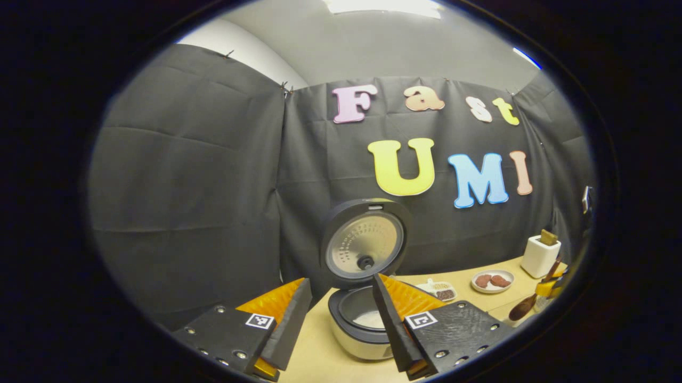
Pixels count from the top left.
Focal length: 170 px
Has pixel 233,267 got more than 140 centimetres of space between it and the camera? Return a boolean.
False
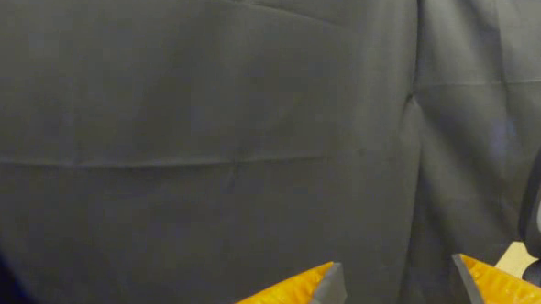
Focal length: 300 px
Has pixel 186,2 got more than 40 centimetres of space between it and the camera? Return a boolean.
True
